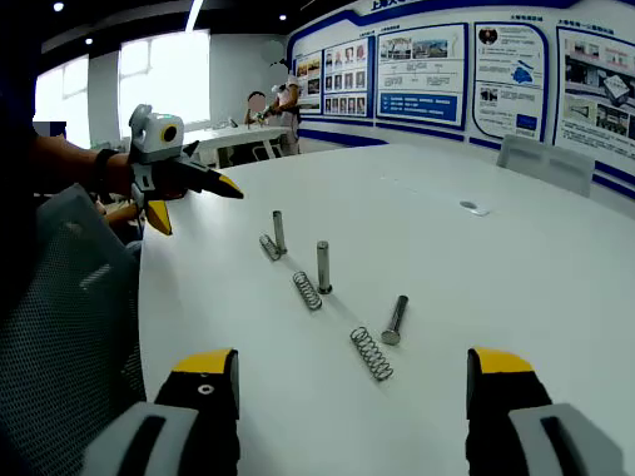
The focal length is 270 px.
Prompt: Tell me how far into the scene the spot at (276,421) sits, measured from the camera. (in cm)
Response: 15.5 cm.

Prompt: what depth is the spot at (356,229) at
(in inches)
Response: 16.2 in.

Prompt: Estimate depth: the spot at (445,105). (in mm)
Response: 2002 mm.

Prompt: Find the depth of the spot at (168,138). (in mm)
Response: 271 mm.

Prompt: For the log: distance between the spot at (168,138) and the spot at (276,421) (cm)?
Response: 31.3 cm.

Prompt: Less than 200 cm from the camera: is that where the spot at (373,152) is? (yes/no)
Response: Yes.

